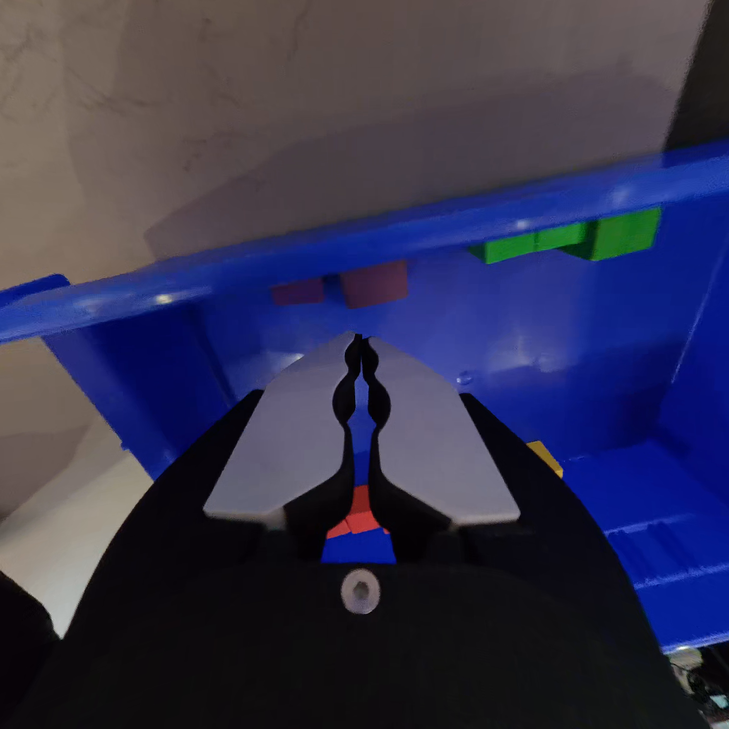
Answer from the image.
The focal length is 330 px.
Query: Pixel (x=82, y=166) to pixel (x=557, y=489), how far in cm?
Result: 18.0 cm
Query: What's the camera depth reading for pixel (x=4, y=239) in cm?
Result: 12.7 cm
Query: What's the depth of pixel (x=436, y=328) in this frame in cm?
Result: 17.1 cm
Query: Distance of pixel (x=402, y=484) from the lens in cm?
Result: 7.1 cm
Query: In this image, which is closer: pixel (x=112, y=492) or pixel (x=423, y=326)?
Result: pixel (x=423, y=326)
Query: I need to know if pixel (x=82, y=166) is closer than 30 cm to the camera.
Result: yep
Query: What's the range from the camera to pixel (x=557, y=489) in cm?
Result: 7.1 cm
